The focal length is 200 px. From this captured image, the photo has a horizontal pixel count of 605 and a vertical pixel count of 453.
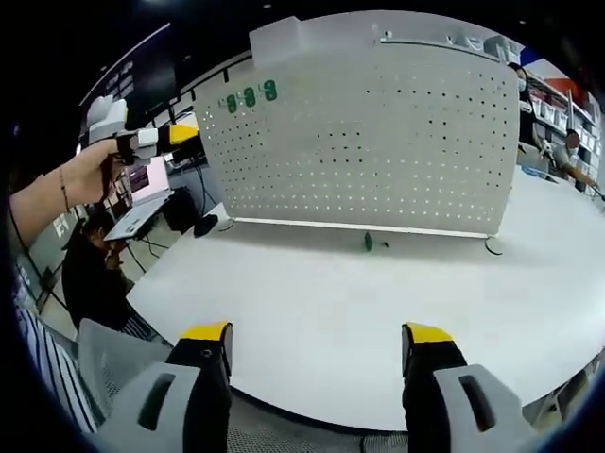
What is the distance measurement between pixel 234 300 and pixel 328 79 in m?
0.419

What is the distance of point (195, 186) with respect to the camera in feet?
7.371

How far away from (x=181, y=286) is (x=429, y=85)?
2.022 ft

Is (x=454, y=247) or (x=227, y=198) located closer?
(x=454, y=247)

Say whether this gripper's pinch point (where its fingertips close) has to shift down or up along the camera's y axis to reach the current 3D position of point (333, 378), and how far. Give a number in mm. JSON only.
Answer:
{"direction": "down", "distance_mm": 121}

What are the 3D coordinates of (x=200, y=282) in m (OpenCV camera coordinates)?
(-0.242, 0.107, 0.366)

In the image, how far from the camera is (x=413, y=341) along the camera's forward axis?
0.261 feet

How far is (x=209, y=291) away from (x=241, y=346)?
0.152 metres

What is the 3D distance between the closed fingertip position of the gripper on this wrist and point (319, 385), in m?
0.141

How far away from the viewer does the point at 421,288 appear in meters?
0.277

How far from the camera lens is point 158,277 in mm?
394

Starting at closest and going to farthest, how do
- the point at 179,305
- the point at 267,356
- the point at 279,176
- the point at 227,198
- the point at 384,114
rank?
1. the point at 267,356
2. the point at 384,114
3. the point at 179,305
4. the point at 279,176
5. the point at 227,198

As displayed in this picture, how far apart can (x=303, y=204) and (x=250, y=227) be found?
172 mm

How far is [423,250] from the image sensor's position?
342mm

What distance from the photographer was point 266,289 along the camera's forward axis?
0.332 m

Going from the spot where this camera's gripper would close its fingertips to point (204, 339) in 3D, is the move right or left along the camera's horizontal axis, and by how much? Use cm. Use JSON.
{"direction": "left", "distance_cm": 6.5}

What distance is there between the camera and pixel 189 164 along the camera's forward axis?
89.73 inches

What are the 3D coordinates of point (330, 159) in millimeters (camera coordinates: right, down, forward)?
(30, -140, 362)

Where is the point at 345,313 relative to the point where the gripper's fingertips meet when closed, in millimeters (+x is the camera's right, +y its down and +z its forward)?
(33, 63, 143)

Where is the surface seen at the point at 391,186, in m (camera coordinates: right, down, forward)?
(0.146, -0.087, 0.353)

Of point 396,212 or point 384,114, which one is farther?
point 396,212

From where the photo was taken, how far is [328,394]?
17.6cm

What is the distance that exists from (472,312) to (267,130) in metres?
0.494

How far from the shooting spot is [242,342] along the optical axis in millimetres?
248

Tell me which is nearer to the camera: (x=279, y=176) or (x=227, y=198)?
(x=279, y=176)

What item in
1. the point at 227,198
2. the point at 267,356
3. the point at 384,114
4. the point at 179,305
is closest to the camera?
the point at 267,356

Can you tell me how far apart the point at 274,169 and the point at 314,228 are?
0.163m
